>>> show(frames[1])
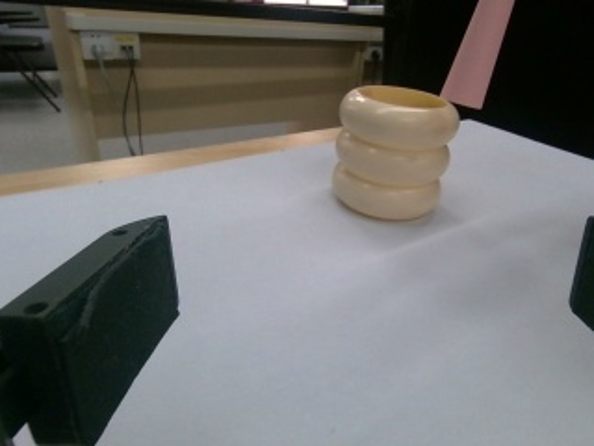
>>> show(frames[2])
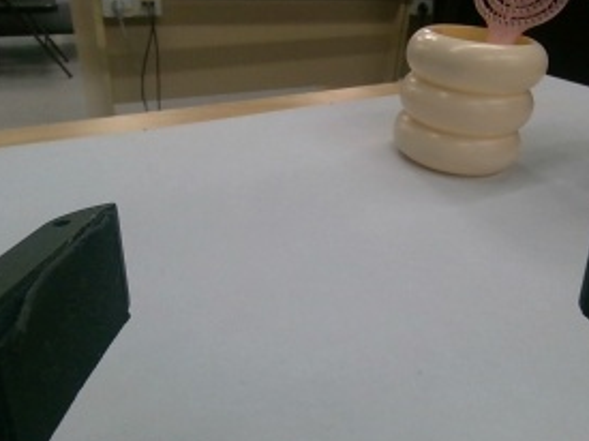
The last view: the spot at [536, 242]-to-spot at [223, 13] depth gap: 125 cm
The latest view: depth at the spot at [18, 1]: 291 cm
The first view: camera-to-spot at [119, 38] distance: 136 cm
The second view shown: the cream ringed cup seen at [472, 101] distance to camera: 33 cm
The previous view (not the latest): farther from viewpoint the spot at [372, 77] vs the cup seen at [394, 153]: the spot at [372, 77]
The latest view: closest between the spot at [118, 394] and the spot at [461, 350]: the spot at [118, 394]
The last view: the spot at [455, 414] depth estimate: 18 cm
